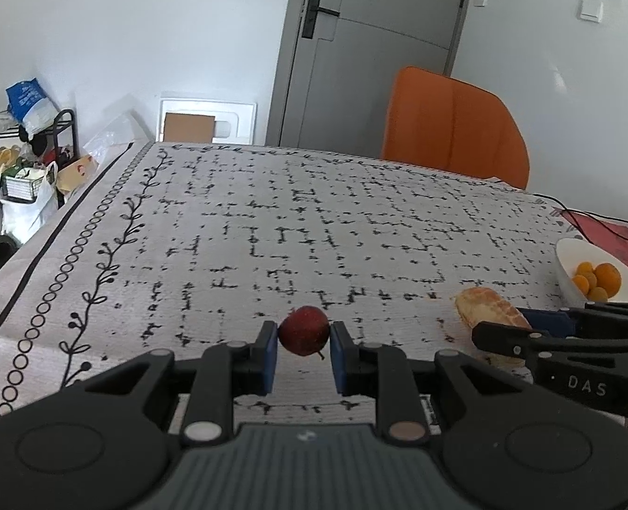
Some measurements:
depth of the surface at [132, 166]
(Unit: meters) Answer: The depth is 0.351 m.
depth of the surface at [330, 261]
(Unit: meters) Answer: The depth is 0.270 m.
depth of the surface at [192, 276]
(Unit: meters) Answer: The depth is 0.227 m.
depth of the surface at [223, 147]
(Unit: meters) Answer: The depth is 0.442 m.
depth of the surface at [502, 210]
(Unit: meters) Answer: The depth is 0.443 m.
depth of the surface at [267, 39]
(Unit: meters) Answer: The depth is 1.360 m.
